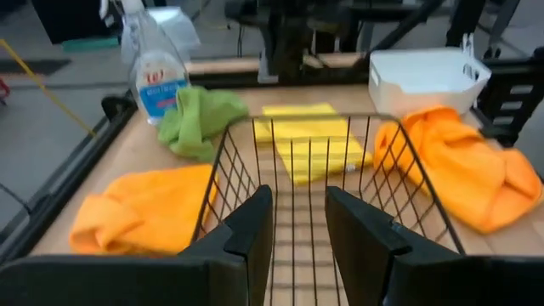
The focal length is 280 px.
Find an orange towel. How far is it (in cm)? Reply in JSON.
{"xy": [486, 183], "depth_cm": 39.2}
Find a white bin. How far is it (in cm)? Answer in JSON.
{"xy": [420, 79], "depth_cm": 61.2}
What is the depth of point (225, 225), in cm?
7.3
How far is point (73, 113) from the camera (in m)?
2.524
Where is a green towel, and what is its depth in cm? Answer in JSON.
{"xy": [208, 109], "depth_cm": 49.5}
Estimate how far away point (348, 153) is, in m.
0.468
